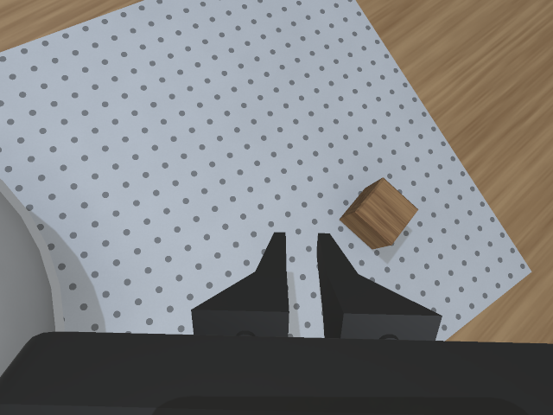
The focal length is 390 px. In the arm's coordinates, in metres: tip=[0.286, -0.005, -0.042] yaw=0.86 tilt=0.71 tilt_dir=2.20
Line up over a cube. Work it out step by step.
Cube: pixel (378, 214)
Spot straight below the gripper: (281, 251)
Error right in the image ~ 0.043 m
Error up in the image ~ 0.017 m
Image right, in the arm's axes = (cos(yaw), sin(yaw)) = (cos(0.86), sin(0.86)) = (0.652, 0.758)
Image up, in the arm's axes = (-sin(yaw), cos(yaw)) = (-0.758, 0.652)
Move = error right * image right + error up * image up = 0.043 * (0.652, 0.758) + 0.017 * (-0.758, 0.652) = (0.015, 0.044) m
Target = tip + move = (0.286, -0.005) + (0.015, 0.044) = (0.301, 0.039) m
Distance to move = sqrt(0.015**2 + 0.044**2) = 0.046 m
Lined up before moving (within 0.02 m)? 0.046 >= 0.02, so no
